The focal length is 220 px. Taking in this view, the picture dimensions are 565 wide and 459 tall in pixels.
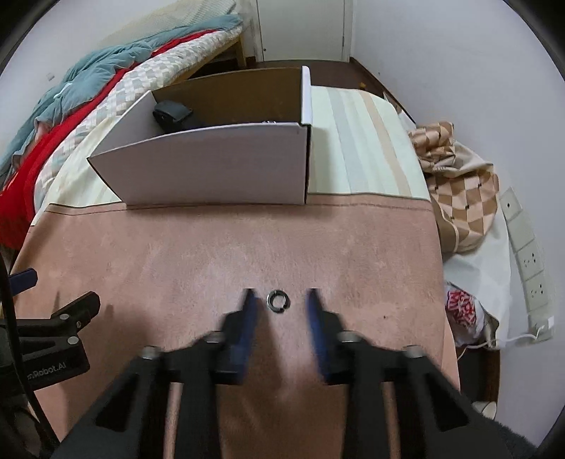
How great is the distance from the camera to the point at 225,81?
0.17m

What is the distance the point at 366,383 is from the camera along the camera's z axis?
53 mm

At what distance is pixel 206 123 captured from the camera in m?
0.22

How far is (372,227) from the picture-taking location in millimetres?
150

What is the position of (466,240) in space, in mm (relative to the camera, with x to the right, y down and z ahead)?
(436, 0, 374)

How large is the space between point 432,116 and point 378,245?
3.299 feet

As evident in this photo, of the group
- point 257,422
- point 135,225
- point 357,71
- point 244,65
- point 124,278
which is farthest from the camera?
point 244,65

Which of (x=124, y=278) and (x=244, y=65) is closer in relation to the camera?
(x=124, y=278)

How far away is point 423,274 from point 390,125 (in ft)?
0.58

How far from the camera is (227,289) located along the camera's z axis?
0.441 feet

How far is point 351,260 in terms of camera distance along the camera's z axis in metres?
0.14

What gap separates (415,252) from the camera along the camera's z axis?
0.453 ft

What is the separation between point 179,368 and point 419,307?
5.55 inches

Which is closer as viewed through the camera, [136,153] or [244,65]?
[136,153]

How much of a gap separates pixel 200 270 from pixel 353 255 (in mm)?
104

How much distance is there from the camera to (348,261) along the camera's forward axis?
139mm

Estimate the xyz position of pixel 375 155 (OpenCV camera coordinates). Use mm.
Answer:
(91, -82, 186)
